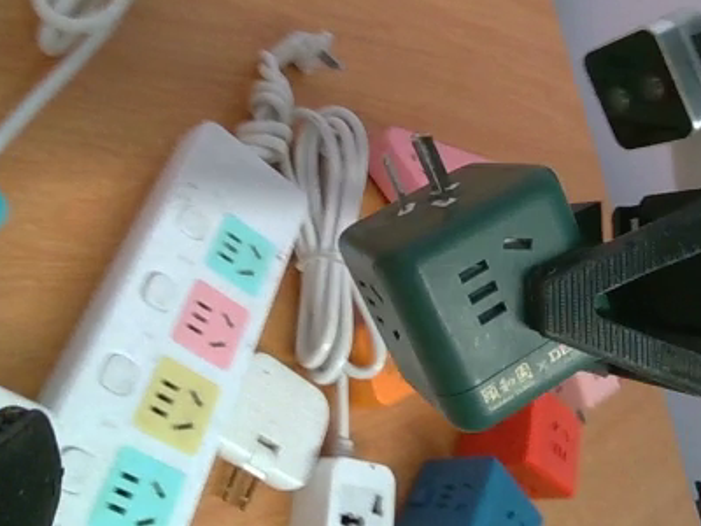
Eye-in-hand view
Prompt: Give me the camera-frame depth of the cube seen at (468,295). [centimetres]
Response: Approx. 17.7 centimetres

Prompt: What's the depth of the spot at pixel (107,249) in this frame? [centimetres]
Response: Approx. 34.1 centimetres

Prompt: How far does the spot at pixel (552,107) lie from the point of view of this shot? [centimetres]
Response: Approx. 73.6 centimetres

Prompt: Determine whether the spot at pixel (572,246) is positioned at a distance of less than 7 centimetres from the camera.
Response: Nope

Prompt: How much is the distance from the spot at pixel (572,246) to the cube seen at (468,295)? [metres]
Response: Approx. 0.033 metres

